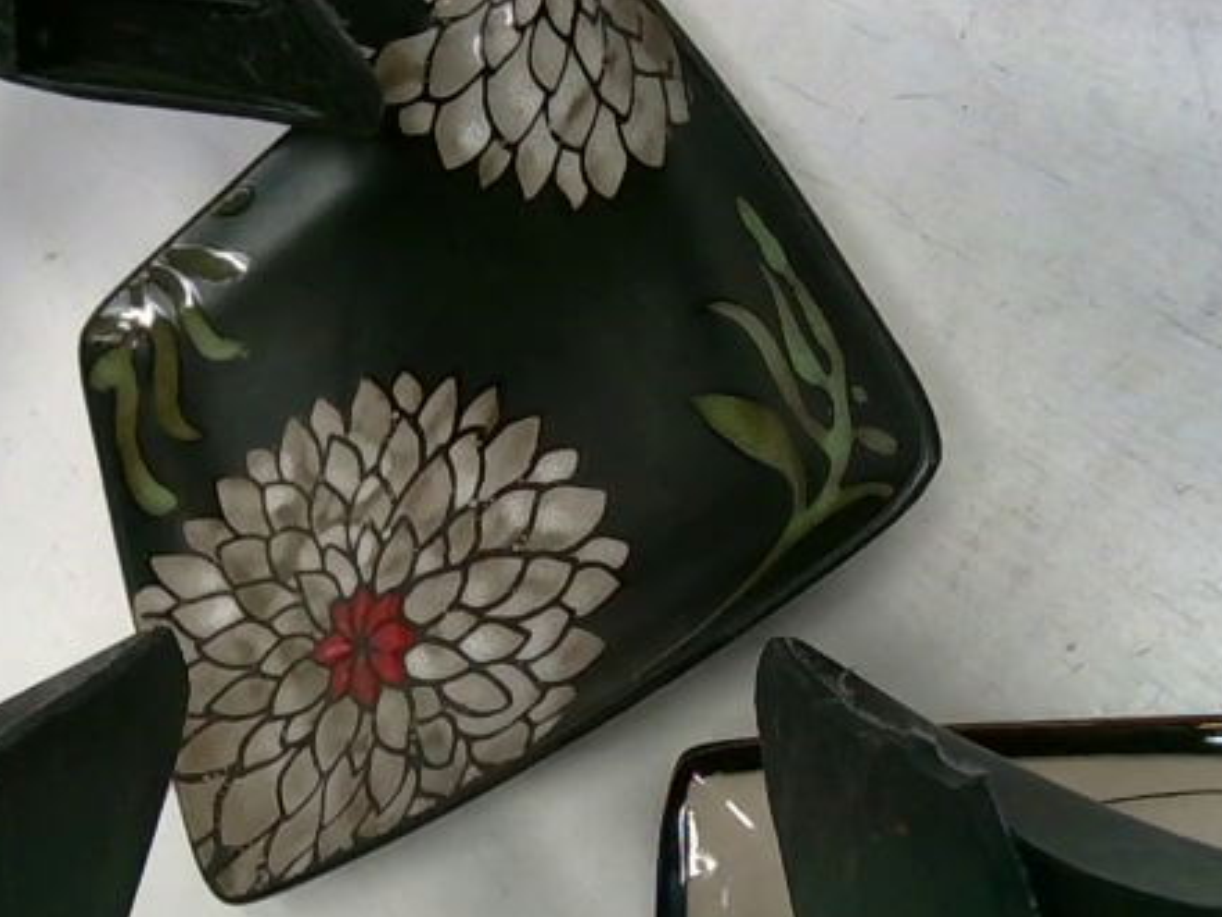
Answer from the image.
Give me the width of the plate at column 508, row 389, please.
=> roughly 0.193 m
